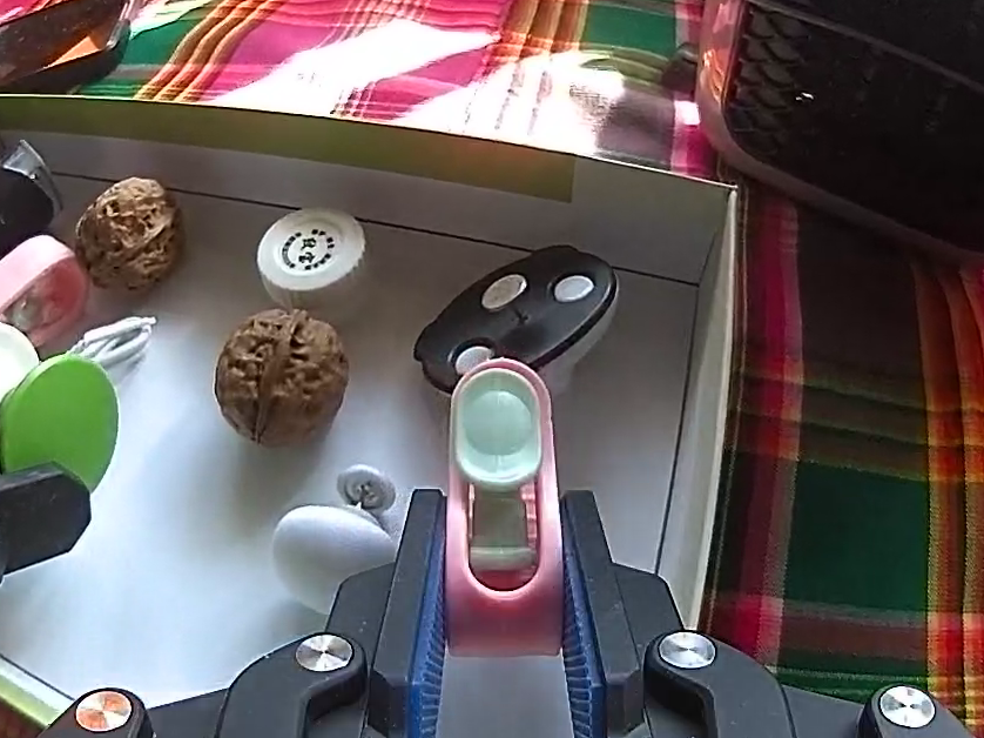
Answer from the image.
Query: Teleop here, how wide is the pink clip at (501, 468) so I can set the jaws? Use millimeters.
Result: Looks like 17 millimeters.
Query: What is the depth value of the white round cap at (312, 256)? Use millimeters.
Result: Around 163 millimeters.
